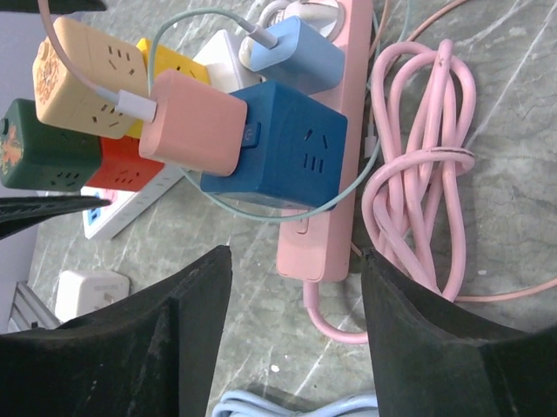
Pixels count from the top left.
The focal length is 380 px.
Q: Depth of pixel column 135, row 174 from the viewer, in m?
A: Somewhere near 0.372 meters.
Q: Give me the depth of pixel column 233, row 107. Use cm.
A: That's 19.3 centimeters.
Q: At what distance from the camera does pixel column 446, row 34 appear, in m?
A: About 0.227 meters from the camera.
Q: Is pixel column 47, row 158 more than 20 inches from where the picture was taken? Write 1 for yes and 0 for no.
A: 0
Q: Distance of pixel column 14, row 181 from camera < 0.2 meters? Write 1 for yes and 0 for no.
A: 0
